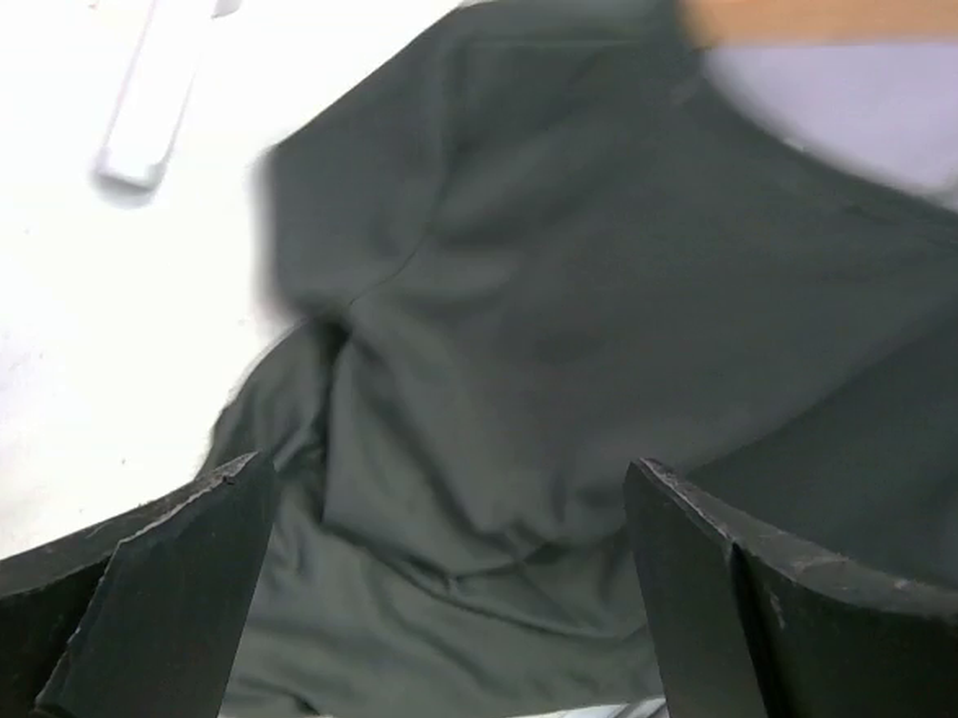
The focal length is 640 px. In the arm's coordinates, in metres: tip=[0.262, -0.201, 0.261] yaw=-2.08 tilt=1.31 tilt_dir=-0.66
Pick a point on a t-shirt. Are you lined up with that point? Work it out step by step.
T-shirt: at (557, 268)
Going straight down, the gripper lands at: (249, 573)
Offset right in the picture ≈ 0.129 m
Offset up in the picture ≈ 0.166 m
Picture right, in the arm's axes = (cos(yaw), sin(yaw)) = (cos(-2.08), sin(-2.08)) = (-0.487, -0.873)
Picture up, in the arm's axes = (-sin(yaw), cos(yaw)) = (0.873, -0.487)
Move = offset right · picture right + offset up · picture up = 0.129 · (-0.487, -0.873) + 0.166 · (0.873, -0.487) = (0.082, -0.193) m
Target = tip + move = (0.262, -0.201) + (0.082, -0.193) = (0.344, -0.394) m
Length of the move = √(0.082² + (-0.193)²) = 0.210 m
Lined up (within 0.02 m)? 0.210 ≥ 0.02, so no
